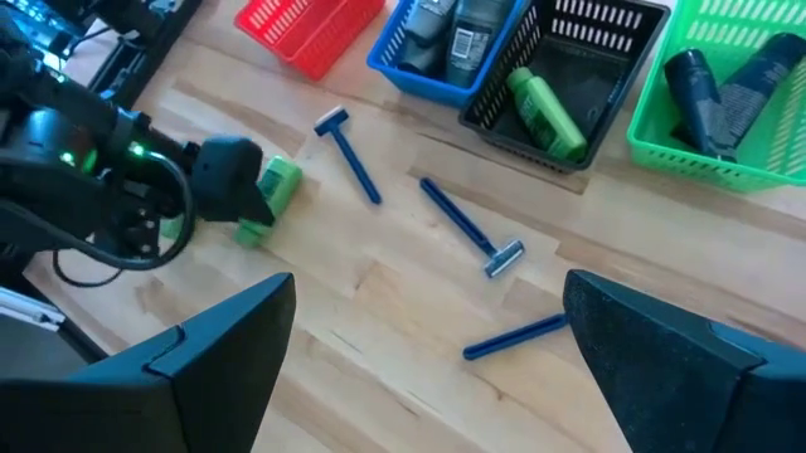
forward reach from the jaw tips to the green bottle seen at x=556, y=132 = 24 cm
the green bottle seen at x=556, y=132 horizontal offset from tool tip = 11 cm right
gripper-frame up/down to the blue basket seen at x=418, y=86 = 4 cm up
